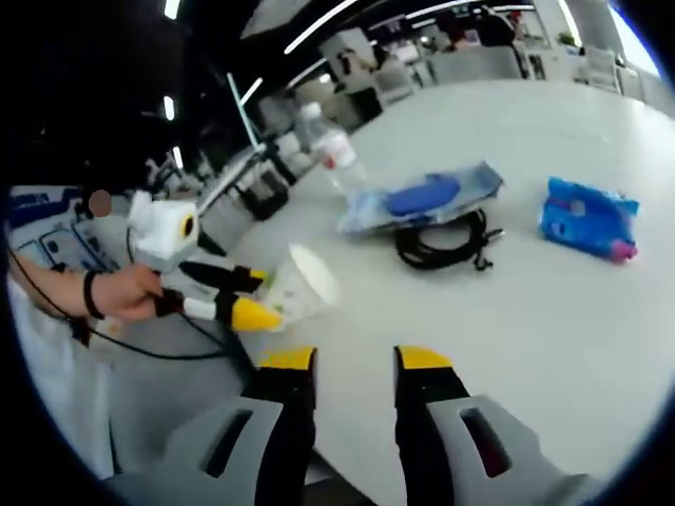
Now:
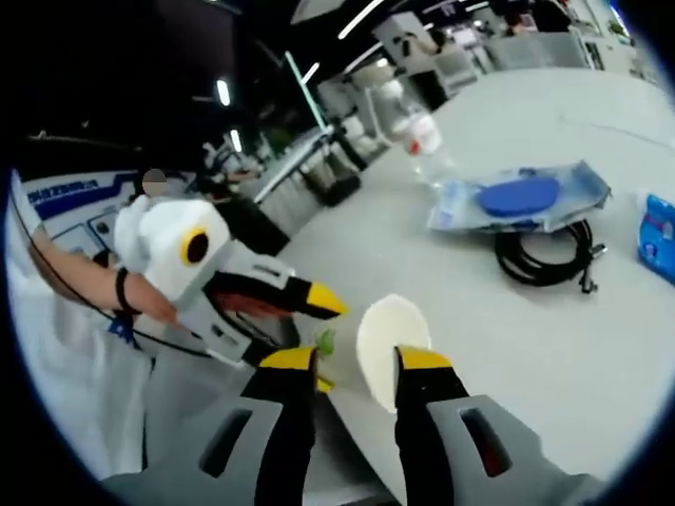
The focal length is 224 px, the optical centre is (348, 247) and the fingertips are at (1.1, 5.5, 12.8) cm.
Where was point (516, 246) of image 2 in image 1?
[415, 238]
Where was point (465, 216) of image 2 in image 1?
[371, 218]
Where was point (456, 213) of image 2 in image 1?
[363, 217]
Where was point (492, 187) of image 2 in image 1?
[397, 192]
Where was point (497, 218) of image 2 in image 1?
[398, 217]
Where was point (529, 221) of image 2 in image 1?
[423, 216]
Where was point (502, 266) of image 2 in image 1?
[402, 256]
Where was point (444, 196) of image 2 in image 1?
[355, 204]
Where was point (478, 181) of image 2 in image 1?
[387, 188]
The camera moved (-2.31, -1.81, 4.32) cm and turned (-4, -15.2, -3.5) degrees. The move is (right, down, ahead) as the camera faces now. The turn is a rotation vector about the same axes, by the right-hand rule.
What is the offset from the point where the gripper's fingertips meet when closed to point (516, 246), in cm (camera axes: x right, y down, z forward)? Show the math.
In image 1: (415, 238)
Lens distortion: too large to triangulate
Estimated depth: about 16.5 cm
Right of the camera: about 15.5 cm
Down from the camera: about -0.1 cm
From the fingertips = (right, down, depth) - fingertips = (15.5, -0.1, 16.5) - (1.1, 5.5, 12.8) = (14.4, -5.6, 3.7) cm
Between the fingers? no
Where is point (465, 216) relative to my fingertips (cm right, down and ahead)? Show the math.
In image 1: (371, 218)
Lens distortion: too large to triangulate
Estimated depth: about 22.8 cm
Right of the camera: about 13.3 cm
Down from the camera: about -3.5 cm
From the fingertips = (right, down, depth) - fingertips = (13.3, -3.5, 22.8) - (1.1, 5.5, 12.8) = (12.2, -9.0, 10.0) cm
Between the fingers? no
